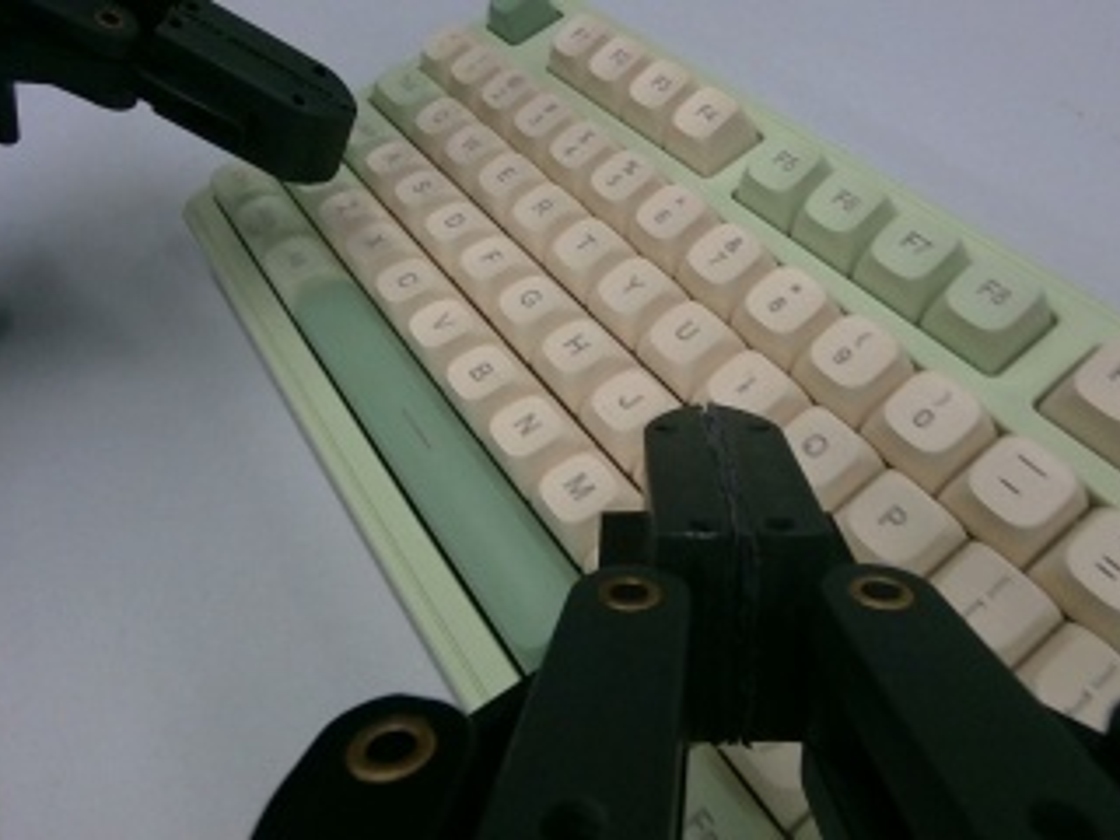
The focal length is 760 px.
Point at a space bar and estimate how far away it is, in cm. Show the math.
Location: (498, 547)
Edge pixels: (402, 491), (475, 442)
Span in pixels = √((475 − 402)² + (491 − 442)²) = 88 px
Actual span ≈ 1.7 cm
Depth = focal length × actual span / span in pixels = 760 × 1.7 / 88 = 14.7 cm
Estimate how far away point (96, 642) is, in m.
0.174
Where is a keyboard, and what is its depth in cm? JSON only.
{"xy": [593, 250], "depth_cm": 17.8}
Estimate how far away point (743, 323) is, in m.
0.159
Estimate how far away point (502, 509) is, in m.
0.146
